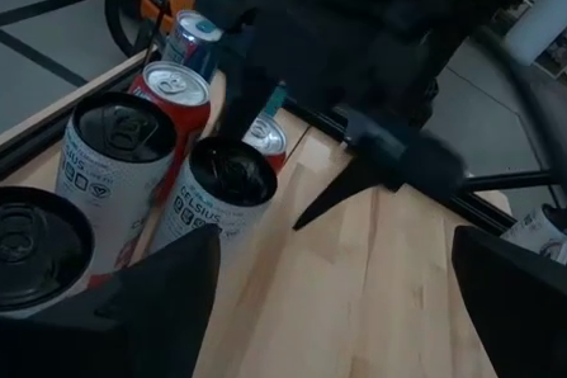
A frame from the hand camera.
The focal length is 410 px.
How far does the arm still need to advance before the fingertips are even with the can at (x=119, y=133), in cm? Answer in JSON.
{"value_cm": 11.6}
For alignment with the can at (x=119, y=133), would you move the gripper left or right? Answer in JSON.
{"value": "left"}
